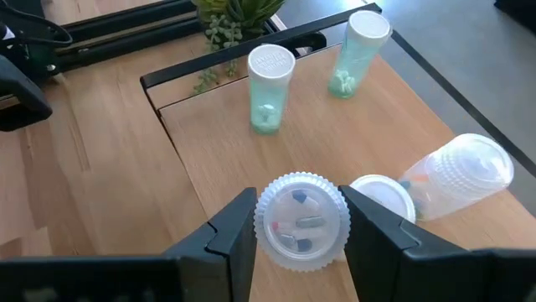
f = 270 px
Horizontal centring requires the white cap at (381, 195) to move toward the left.
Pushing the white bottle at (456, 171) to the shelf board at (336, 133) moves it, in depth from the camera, farther
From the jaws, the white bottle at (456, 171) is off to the right as seen in the photo.
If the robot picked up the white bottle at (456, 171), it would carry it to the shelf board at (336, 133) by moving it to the left in the frame.
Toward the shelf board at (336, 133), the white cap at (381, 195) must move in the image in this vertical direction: up.
